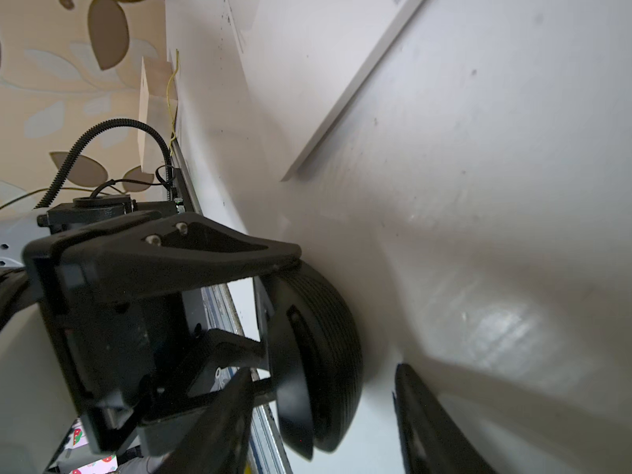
The image puts pixel <510, 210> at a depth of 0.06 metres.
Straight-line distance, pixel <117, 142> to pixel <393, 315>: 0.69 metres.
Of pixel <117, 142> and pixel <66, 77>, the camera is closer to pixel <66, 77>.
Pixel <516, 388> has a depth from the camera of 0.07 metres.
